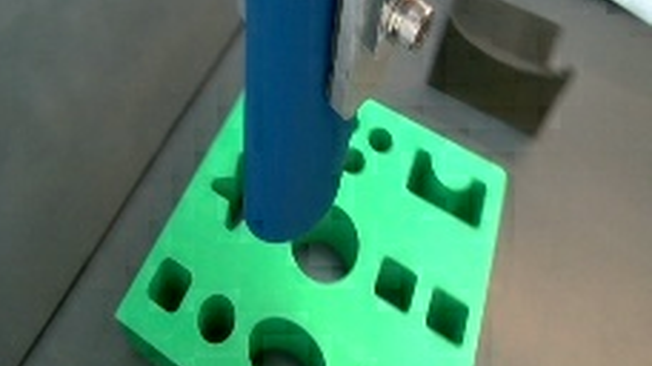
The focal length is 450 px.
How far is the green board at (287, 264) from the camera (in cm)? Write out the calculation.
Physical span ~ 22.9 cm
Endpoints: (179, 207), (474, 364)
Apparent span = sqrt((474 - 179)**2 + (364 - 207)**2) = 334 px
Depth = focal length * physical span / apparent span = 450 * 22.9 / 334 = 30.9 cm
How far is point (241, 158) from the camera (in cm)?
38.2
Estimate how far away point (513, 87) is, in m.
0.440
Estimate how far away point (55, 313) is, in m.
0.360
